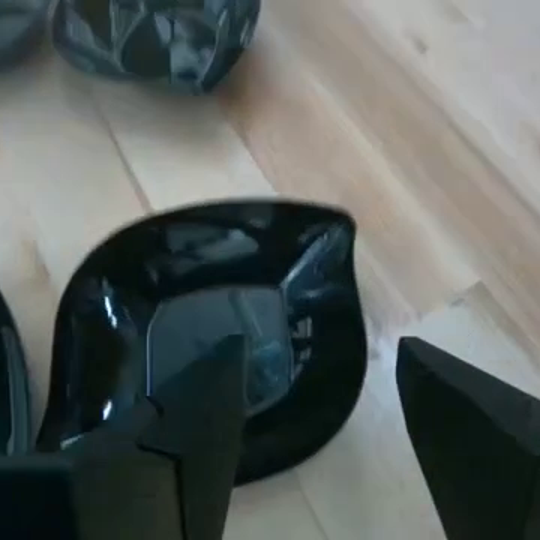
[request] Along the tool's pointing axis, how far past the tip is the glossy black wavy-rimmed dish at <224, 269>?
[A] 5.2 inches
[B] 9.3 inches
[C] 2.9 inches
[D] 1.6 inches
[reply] D
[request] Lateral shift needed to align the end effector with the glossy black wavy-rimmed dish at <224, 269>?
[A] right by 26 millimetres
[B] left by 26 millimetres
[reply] B
